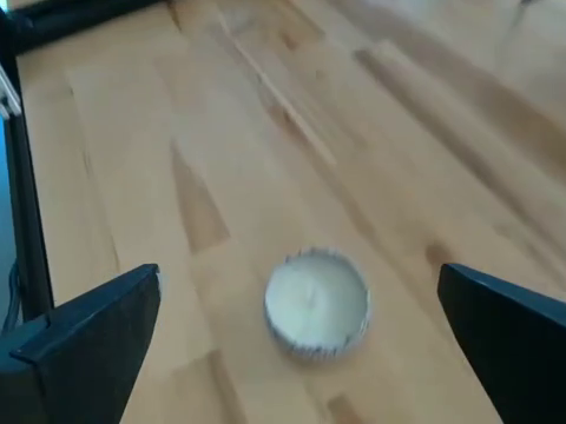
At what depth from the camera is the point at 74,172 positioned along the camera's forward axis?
0.333 m

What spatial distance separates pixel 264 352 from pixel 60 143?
0.919 ft

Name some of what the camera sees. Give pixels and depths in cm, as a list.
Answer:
- cup (317, 302): 22.0 cm

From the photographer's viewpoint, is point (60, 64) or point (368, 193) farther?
point (60, 64)

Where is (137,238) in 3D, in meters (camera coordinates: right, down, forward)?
(-0.112, 0.020, 0.289)

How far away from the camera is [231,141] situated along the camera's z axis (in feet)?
1.097

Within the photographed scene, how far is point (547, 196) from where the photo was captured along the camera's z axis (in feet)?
0.906

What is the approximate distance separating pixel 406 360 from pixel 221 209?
16.7 centimetres

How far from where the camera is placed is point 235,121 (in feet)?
1.137

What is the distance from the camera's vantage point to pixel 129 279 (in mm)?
92

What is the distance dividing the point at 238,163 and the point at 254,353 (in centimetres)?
15.6

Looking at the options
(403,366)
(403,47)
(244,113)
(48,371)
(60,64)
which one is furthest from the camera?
(60,64)

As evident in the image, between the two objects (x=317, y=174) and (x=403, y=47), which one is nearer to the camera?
(x=317, y=174)

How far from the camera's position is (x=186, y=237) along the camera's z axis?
0.285 metres

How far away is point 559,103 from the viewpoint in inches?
12.64

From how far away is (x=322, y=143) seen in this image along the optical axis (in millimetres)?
323

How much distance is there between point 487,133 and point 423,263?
0.132 m

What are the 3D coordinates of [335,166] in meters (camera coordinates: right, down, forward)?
(0.042, -0.036, 0.308)
